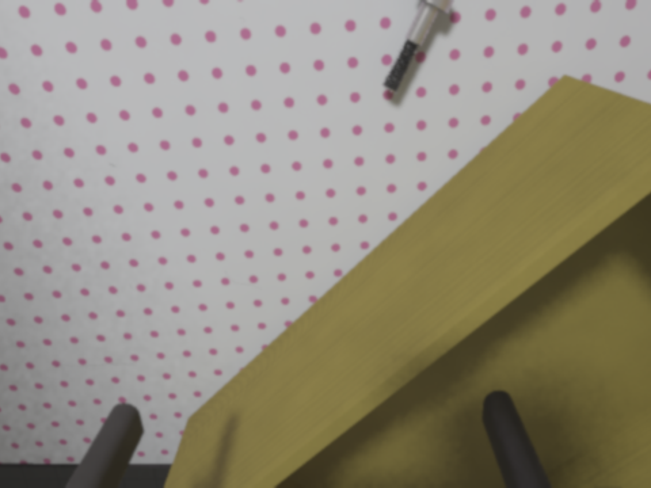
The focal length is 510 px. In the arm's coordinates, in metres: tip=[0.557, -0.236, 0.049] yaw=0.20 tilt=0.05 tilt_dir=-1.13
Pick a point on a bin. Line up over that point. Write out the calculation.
Bin: pixel (574, 351)
Spot straight below the gripper: (320, 260)
Error right in the image ≈ 0.106 m
Error up in the image ≈ -0.046 m
Image right, in the arm's axes = (cos(yaw), sin(yaw)) = (cos(0.20), sin(0.20)) = (0.980, 0.199)
Image up, in the arm's axes = (-sin(yaw), cos(yaw)) = (-0.199, 0.980)
Move = error right × image right + error up × image up = 0.106 × (0.980, 0.199) + (-0.046) × (-0.199, 0.980) = (0.113, -0.024) m
Target = tip + move = (0.557, -0.236) + (0.113, -0.024) = (0.670, -0.260) m
Distance to move = √(0.113² + (-0.024)²) = 0.116 m
Lined up before moving (within 0.02 m)? 0.116 ≥ 0.02, so no
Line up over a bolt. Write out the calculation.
Bolt: pixel (414, 38)
Spot straight below the gripper: (320, 260)
Error right in the image ≈ 0.034 m
Error up in the image ≈ 0.080 m
Image right, in the arm's axes = (cos(yaw), sin(yaw)) = (cos(0.20), sin(0.20)) = (0.980, 0.199)
Image up, in the arm's axes = (-sin(yaw), cos(yaw)) = (-0.199, 0.980)
Move = error right × image right + error up × image up = 0.034 × (0.980, 0.199) + 0.080 × (-0.199, 0.980) = (0.017, 0.085) m
Target = tip + move = (0.557, -0.236) + (0.017, 0.085) = (0.574, -0.151) m
Distance to move = √(0.017² + 0.085²) = 0.087 m
Lined up before moving (within 0.02 m)? 0.087 ≥ 0.02, so no
